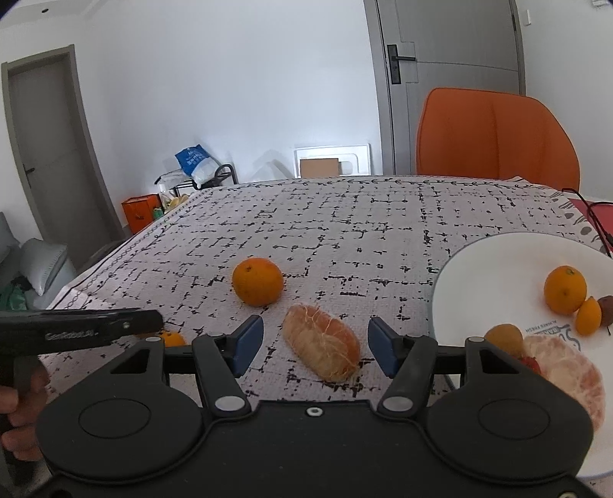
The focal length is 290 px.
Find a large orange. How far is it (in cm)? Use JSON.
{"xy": [258, 282], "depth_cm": 22.0}
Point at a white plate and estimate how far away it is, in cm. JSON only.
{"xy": [498, 264], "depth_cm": 19.0}
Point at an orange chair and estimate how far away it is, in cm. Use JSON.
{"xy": [494, 138], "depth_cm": 58.3}
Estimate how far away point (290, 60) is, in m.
1.393
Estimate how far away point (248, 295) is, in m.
0.223
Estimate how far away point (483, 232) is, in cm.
27.2
